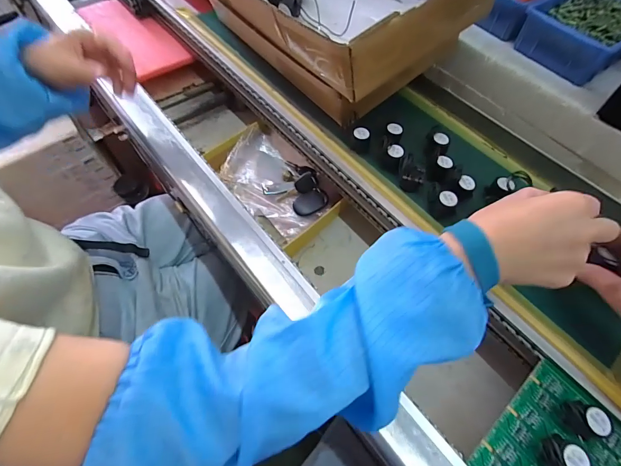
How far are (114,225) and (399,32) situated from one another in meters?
0.519

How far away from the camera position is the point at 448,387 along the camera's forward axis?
0.410 m

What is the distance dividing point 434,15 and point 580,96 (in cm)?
27.4

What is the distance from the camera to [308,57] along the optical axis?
15.86 inches

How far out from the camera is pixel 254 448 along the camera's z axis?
0.197 metres

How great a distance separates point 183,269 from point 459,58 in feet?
1.899

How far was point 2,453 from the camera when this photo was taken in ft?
0.576

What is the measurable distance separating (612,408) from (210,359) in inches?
14.18

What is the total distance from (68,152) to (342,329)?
35.32 inches

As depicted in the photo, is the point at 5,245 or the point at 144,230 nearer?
the point at 5,245

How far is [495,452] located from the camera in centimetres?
28.5

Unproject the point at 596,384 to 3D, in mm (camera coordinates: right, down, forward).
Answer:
(273, 144, 302)

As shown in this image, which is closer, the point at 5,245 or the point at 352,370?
the point at 352,370

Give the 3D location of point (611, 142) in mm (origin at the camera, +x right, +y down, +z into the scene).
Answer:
(411, -124, 420)

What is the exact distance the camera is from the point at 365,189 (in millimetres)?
429

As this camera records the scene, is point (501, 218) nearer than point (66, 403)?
No

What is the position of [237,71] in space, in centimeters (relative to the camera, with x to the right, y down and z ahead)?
(-12.2, -27.3, 55.8)

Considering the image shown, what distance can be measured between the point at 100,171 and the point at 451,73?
88.6 centimetres

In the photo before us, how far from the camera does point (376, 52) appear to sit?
34.3 cm

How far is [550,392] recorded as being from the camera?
1.003 feet

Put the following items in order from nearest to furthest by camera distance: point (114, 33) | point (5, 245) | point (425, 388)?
point (5, 245) < point (425, 388) < point (114, 33)

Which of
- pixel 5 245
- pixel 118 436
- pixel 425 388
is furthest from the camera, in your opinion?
pixel 425 388

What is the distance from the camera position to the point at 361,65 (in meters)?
0.346
